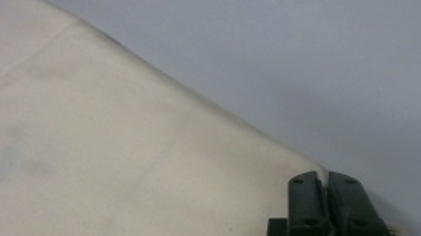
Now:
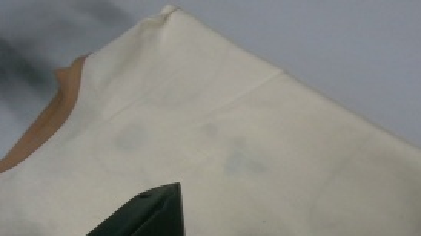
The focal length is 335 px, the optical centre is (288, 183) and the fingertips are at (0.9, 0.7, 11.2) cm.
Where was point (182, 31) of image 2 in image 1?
out of view
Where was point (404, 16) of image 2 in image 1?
out of view
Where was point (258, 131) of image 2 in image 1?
[45, 114]
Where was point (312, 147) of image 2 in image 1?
[117, 134]
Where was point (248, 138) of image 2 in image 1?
[28, 126]
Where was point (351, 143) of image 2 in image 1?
[169, 125]
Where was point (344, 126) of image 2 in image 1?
[157, 102]
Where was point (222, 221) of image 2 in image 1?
out of view
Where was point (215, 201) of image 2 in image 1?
out of view
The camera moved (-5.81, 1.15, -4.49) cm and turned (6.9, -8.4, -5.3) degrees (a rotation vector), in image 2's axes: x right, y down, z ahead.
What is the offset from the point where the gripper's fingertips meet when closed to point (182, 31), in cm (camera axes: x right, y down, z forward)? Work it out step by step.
Match in image 1: out of view, so can't triangulate
Depth ≈ 26.3 cm
Right of the camera ≈ -8.3 cm
Down from the camera ≈ -12.1 cm
From the fingertips = (right, down, depth) − fingertips = (-8.3, -12.1, 26.3) − (0.9, 0.7, 11.2) = (-9.2, -12.8, 15.1) cm
Between the fingers? no
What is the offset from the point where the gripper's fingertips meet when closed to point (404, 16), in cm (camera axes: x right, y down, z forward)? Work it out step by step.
Match in image 1: out of view, so can't triangulate
Depth ≈ 23.9 cm
Right of the camera ≈ 8.4 cm
Down from the camera ≈ -12.1 cm
From the fingertips = (right, down, depth) − fingertips = (8.4, -12.1, 23.9) − (0.9, 0.7, 11.2) = (7.5, -12.8, 12.7) cm
Between the fingers? no
